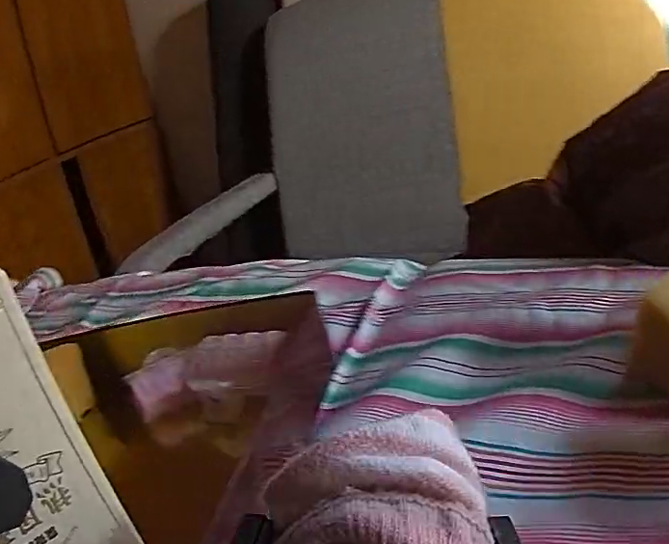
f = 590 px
the spot at (361, 231) depth from viewpoint: 113cm.
3D dist the spot at (37, 204) to the spot at (556, 237): 112cm.
more distant: the spot at (556, 237) or the spot at (87, 214): The spot at (87, 214).
further back: the spot at (584, 122) or the spot at (106, 111): The spot at (106, 111).
distance camera to the spot at (667, 212): 41cm.
